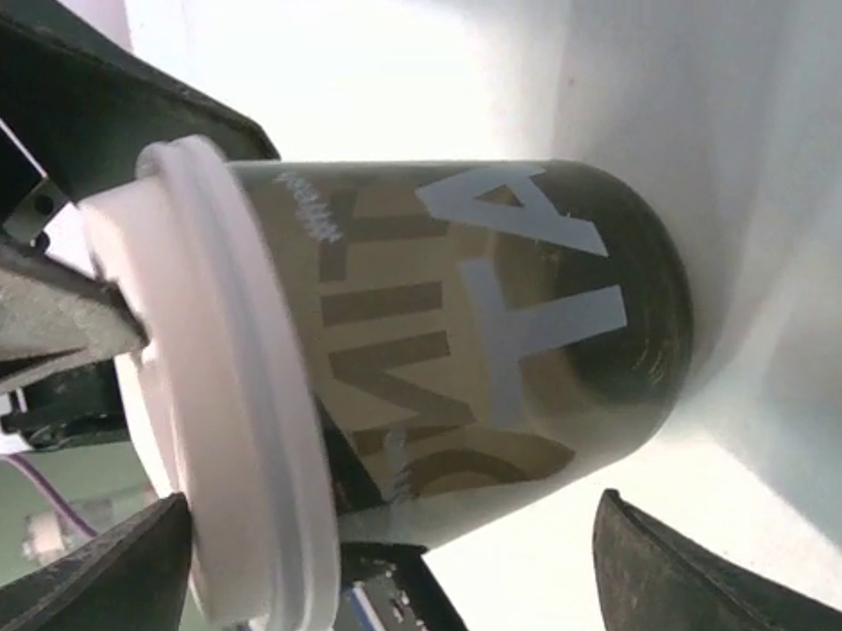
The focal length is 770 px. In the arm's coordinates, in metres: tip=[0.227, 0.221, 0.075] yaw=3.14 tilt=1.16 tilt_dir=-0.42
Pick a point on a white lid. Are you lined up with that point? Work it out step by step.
White lid: pixel (222, 420)
Spot straight below the gripper: (653, 440)
Error right in the picture ~ 0.016 m (measured parallel to the ground, though from here the point appears left of the landing spot)
Error up in the picture ~ 0.036 m
Picture right, in the arm's axes = (cos(yaw), sin(yaw)) = (cos(3.14), sin(3.14)) = (-1.000, 0.002)
Picture up, in the arm's axes = (-sin(yaw), cos(yaw)) = (-0.002, -1.000)
Move = error right * picture right + error up * picture up = 0.016 * (-1.000, 0.002) + 0.036 * (-0.002, -1.000) = (-0.016, -0.036) m
New position = tip + move = (0.227, 0.221) + (-0.016, -0.036) = (0.211, 0.185) m
Length of the move = sqrt((-0.016)**2 + (-0.036)**2) = 0.039 m
Lined up (within 0.02 m)? 0.039 >= 0.02, so no
